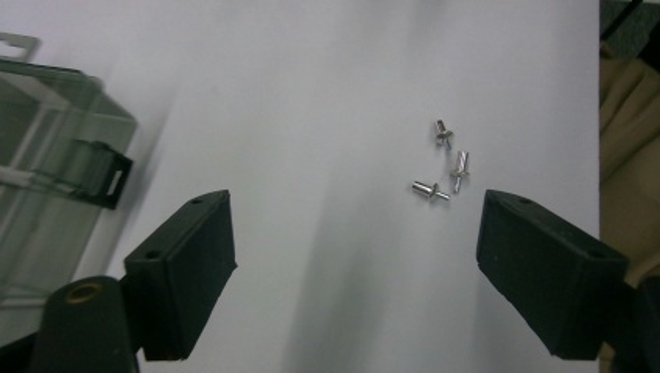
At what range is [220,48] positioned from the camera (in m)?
0.20

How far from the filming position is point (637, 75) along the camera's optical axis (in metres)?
0.23

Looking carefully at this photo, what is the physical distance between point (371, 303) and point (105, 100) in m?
0.15

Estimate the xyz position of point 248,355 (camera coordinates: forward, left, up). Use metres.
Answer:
(0.142, 0.035, -0.071)

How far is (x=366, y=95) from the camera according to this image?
0.18 m

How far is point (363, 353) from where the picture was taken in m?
0.14

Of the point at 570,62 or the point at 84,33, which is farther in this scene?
the point at 84,33

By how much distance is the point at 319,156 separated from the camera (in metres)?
0.17

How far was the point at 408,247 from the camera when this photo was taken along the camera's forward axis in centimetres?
15.2

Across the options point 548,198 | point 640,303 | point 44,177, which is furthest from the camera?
point 548,198

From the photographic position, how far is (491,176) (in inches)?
6.29

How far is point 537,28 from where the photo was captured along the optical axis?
7.28 inches

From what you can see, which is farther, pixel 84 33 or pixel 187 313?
pixel 84 33

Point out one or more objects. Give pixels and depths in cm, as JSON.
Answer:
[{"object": "pins", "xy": [461, 167], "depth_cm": 16.2}]

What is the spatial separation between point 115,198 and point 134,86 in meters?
0.07

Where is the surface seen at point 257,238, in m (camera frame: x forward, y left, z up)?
(0.159, 0.034, -0.024)

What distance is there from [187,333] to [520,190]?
150 mm

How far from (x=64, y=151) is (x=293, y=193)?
0.321 feet
